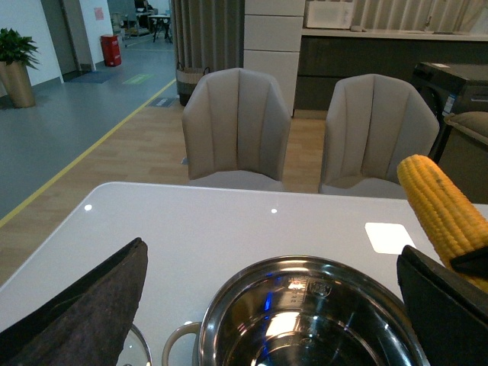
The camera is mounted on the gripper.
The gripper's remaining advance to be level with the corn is 115 millimetres.
